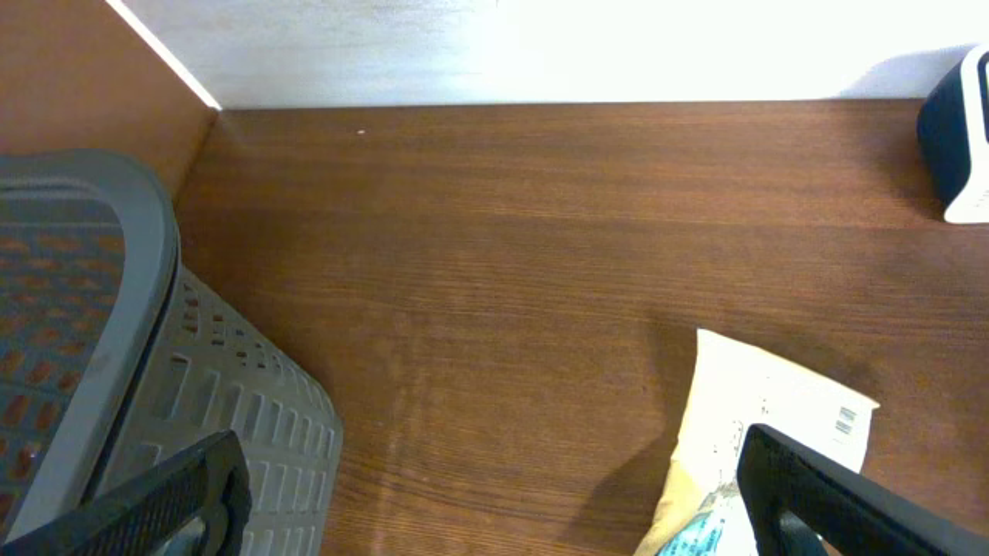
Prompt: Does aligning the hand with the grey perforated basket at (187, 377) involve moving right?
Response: No.

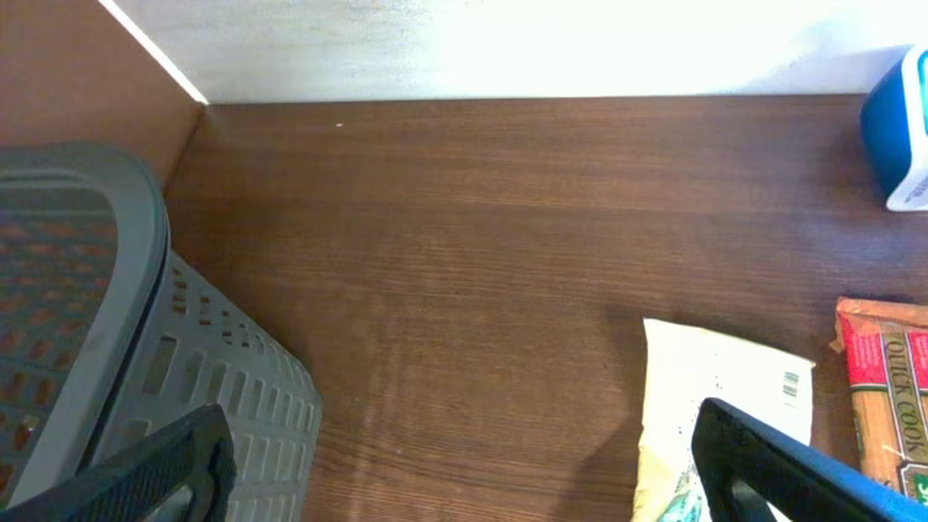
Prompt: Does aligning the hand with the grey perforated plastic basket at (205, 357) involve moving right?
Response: No.

